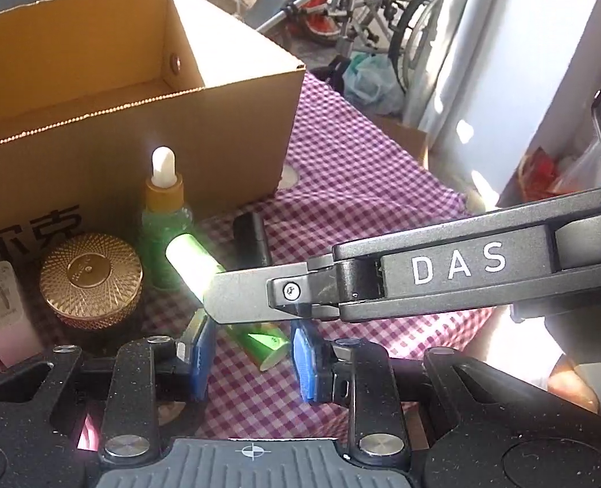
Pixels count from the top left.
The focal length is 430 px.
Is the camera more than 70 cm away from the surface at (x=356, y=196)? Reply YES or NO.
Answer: NO
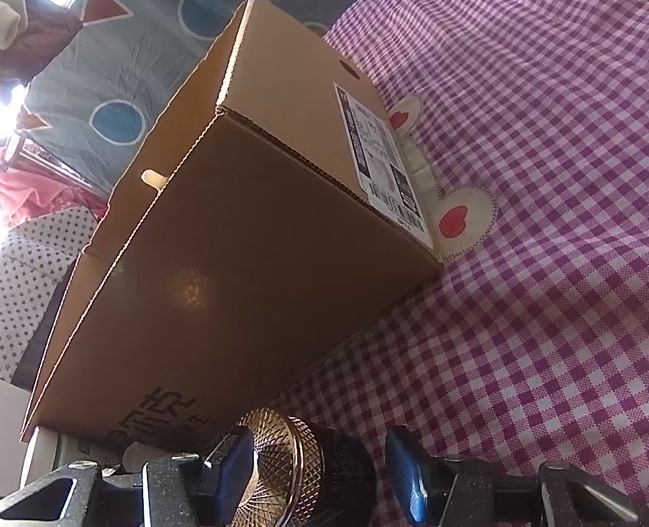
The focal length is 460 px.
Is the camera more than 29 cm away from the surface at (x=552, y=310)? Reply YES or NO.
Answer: NO
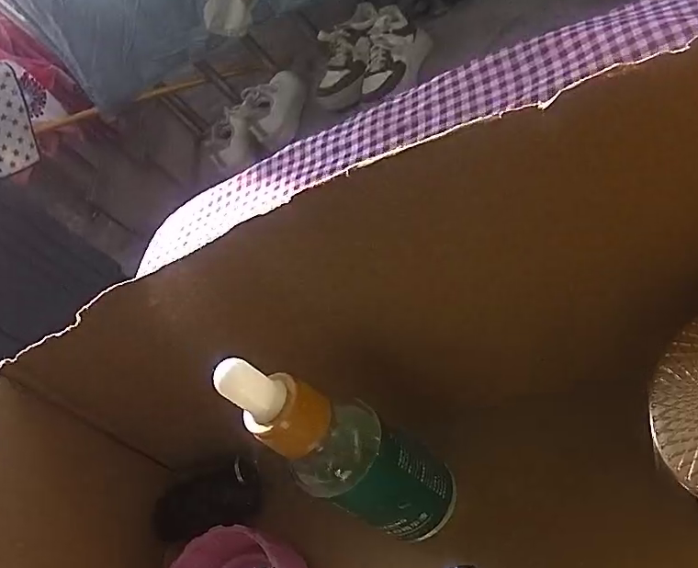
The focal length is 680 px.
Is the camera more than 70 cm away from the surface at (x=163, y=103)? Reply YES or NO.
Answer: YES
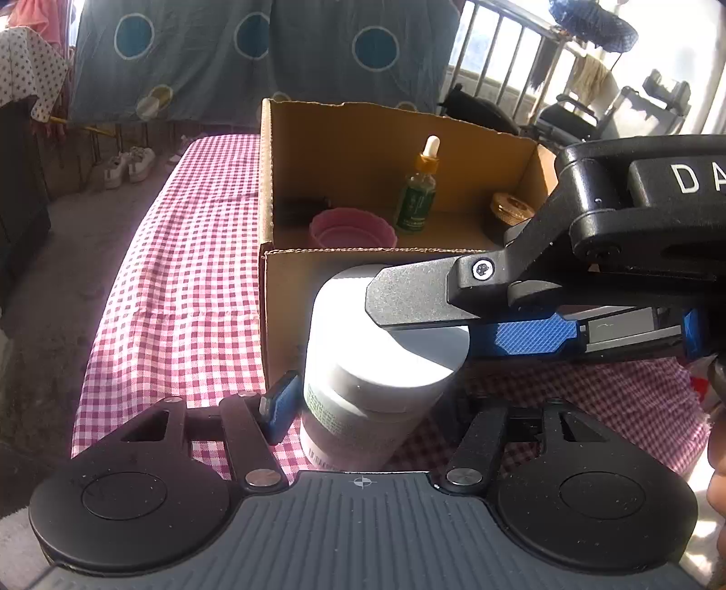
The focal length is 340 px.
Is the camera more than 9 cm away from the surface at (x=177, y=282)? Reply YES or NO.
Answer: YES
